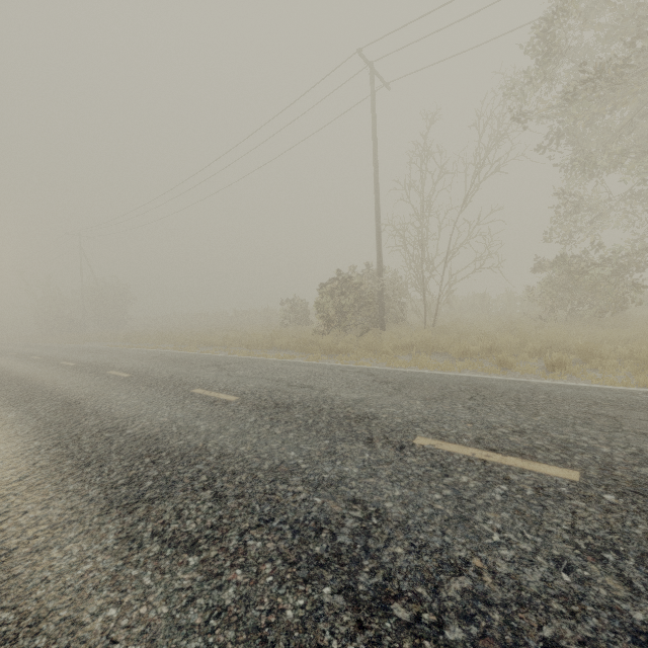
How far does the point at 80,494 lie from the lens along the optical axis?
10.9ft

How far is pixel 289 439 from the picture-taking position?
13.3 ft

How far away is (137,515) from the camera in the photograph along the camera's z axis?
2.88 metres

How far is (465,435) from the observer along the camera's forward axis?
378 cm

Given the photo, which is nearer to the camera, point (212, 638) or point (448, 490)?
point (212, 638)

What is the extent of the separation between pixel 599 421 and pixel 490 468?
6.40 ft

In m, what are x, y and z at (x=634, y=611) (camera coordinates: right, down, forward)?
(1.61, 1.49, 1.68)

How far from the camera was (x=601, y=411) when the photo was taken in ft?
13.9

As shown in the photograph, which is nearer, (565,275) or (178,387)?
(178,387)

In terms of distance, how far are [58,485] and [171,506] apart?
163 cm

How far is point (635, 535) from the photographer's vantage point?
215cm

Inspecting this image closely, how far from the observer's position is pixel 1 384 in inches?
381

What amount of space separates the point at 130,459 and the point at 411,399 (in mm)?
4025

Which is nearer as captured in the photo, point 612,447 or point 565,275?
point 612,447

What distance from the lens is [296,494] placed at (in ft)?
9.62

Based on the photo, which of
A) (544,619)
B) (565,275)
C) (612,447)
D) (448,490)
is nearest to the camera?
(544,619)

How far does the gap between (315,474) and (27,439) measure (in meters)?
4.81

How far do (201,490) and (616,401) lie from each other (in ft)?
18.2

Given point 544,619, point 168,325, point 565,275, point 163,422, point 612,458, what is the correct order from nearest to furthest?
point 544,619, point 612,458, point 163,422, point 565,275, point 168,325

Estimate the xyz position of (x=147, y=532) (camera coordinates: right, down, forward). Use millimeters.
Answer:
(-1450, 1707, 2658)

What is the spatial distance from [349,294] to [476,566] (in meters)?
12.9

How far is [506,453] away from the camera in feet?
10.9

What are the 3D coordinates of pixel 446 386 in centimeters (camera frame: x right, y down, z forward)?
(224, 114, 594)
